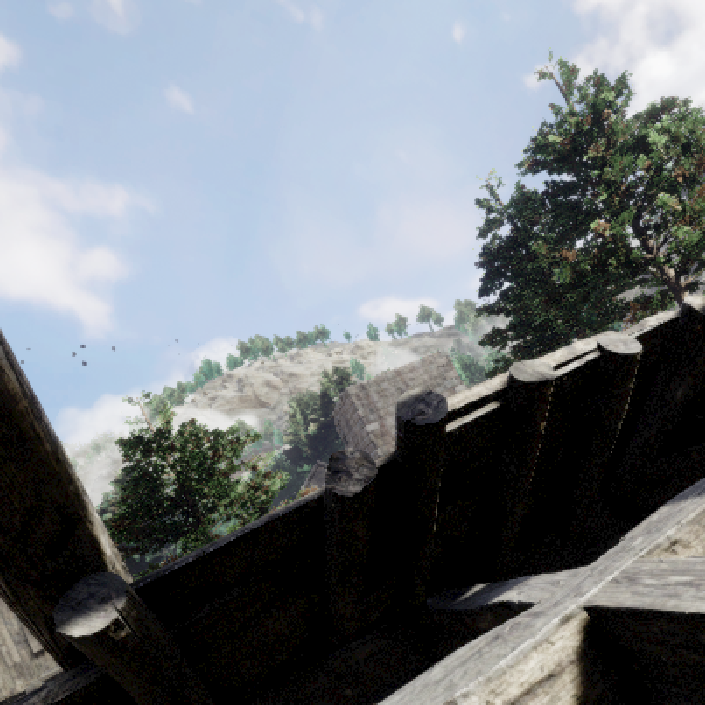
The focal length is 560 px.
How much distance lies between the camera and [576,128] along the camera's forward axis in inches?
393

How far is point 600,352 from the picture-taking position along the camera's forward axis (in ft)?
12.5

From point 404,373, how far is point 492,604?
2558 centimetres

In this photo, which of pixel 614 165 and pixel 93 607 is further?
pixel 614 165

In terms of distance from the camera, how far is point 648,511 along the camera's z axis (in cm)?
506

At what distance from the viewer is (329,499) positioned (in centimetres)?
282

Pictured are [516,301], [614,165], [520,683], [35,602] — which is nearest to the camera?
[520,683]

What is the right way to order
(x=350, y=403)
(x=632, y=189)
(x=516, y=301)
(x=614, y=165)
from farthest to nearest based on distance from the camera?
(x=350, y=403) → (x=516, y=301) → (x=632, y=189) → (x=614, y=165)

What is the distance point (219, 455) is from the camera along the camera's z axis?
15.1 m

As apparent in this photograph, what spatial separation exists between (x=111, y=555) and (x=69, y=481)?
0.54m

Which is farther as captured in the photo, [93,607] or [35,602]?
[35,602]

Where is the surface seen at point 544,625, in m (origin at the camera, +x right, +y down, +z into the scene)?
(0.83, 1.17, 2.24)

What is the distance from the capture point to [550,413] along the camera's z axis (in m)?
3.91

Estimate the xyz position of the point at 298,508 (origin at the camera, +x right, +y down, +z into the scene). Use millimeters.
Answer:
(-269, 824, 2916)

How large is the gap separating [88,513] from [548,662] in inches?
82.2

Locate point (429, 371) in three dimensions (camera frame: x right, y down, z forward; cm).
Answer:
(416, 110, 2896)

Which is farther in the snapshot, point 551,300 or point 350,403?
point 350,403

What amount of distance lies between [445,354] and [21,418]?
28.1 meters

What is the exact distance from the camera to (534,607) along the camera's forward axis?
100 inches

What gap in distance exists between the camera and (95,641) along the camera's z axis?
7.41 ft

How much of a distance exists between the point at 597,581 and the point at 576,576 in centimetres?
33

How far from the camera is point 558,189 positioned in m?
11.3

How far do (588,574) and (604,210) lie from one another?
28.6 ft
